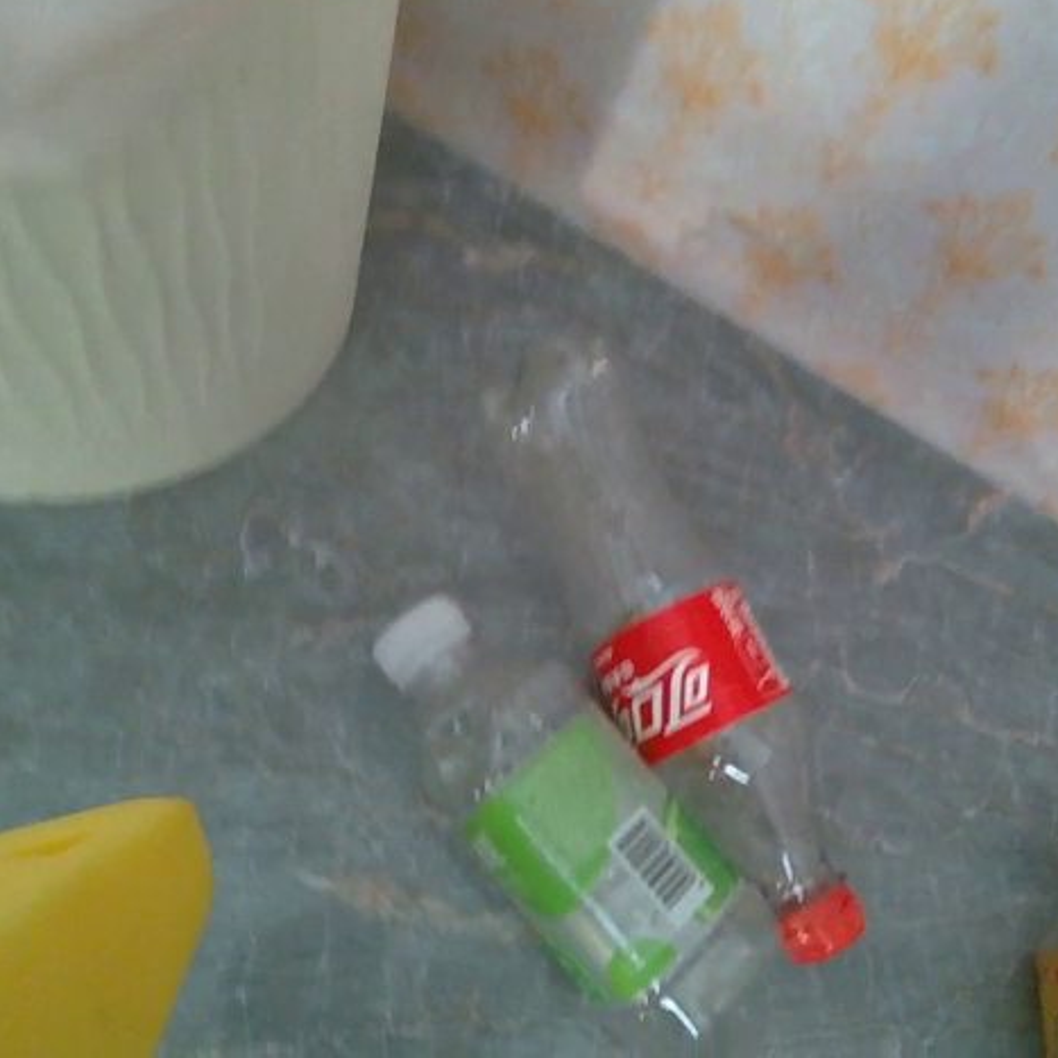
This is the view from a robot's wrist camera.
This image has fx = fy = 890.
If y grows downward from the top of the photo, does the white cap at x=433, y=626 have a smaller y than the orange cap at x=816, y=932? Yes.
To set a sponge in the opposite half of the image from the orange cap at x=816, y=932, should the robot put it in the left or right half? Left.
Camera's view: is leftward or rightward the way to push the white cap at x=433, y=626 so it ends up touching the orange cap at x=816, y=932? Rightward.
